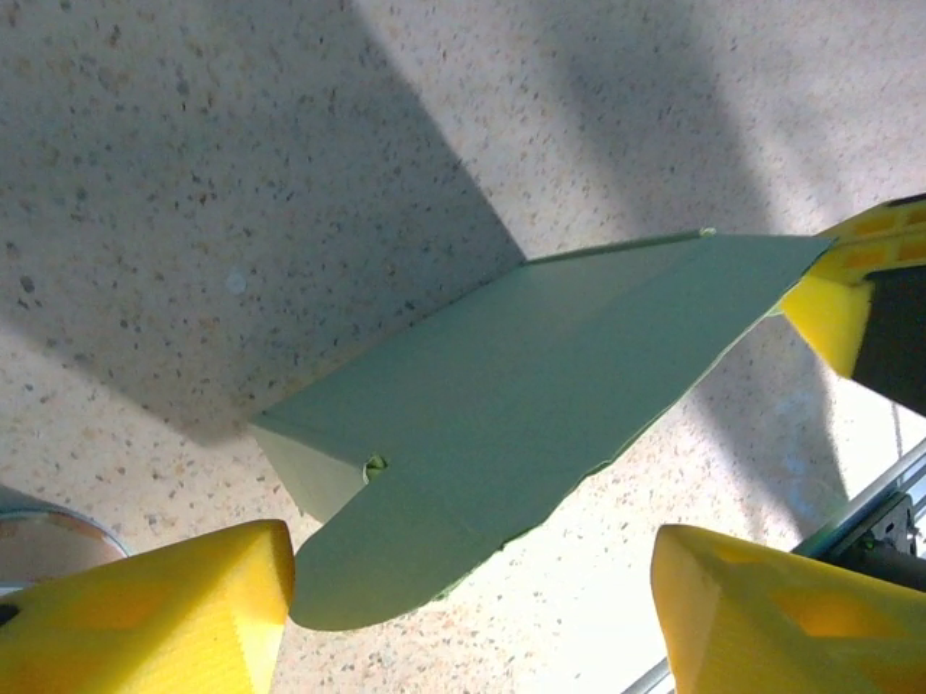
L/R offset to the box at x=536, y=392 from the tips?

right by 1.6 cm

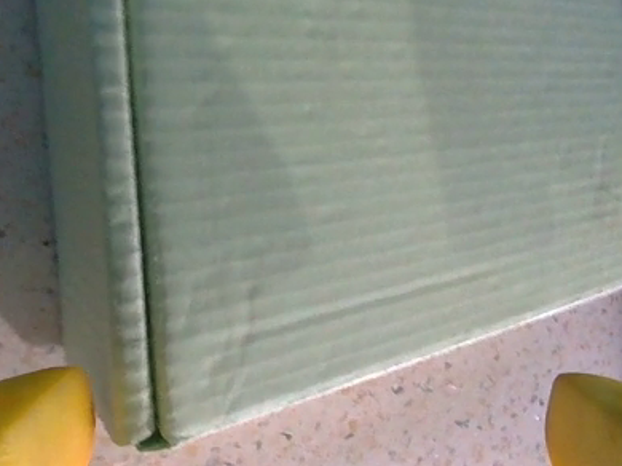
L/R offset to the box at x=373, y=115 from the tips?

right by 1.0 cm

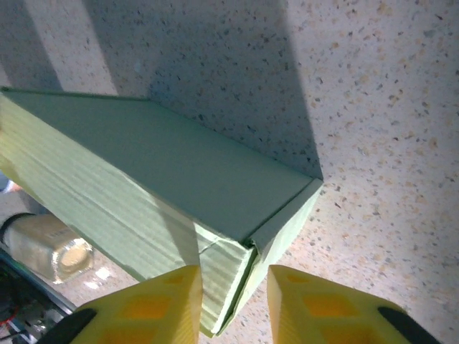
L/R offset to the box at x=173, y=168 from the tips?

left by 2.6 cm

